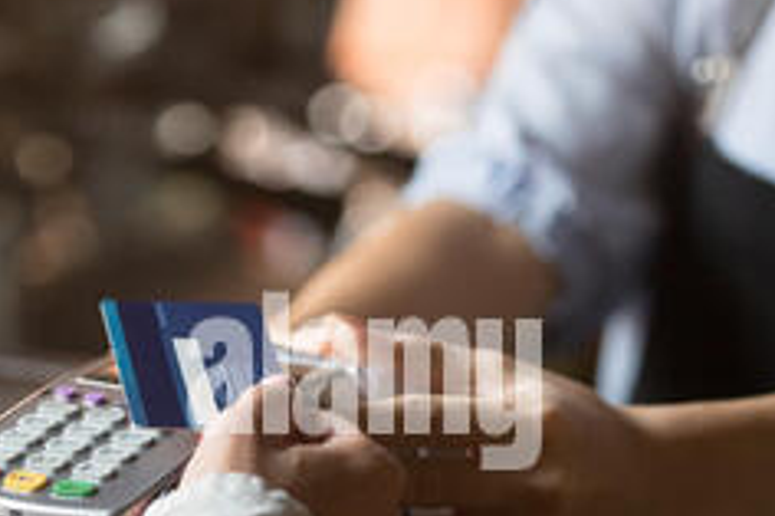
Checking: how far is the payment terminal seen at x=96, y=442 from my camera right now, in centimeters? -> about 107.9 centimeters
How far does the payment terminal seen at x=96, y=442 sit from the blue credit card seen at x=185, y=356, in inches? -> about 2.7 inches
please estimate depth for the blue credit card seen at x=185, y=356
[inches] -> about 40.7 inches
